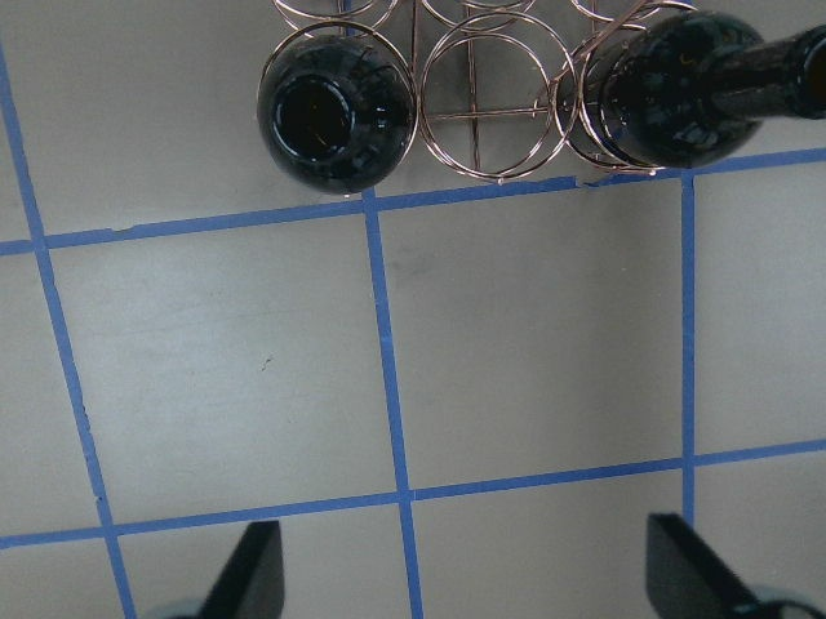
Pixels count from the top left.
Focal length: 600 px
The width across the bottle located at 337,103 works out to 0.07 m.
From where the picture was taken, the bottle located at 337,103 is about 0.18 m away.
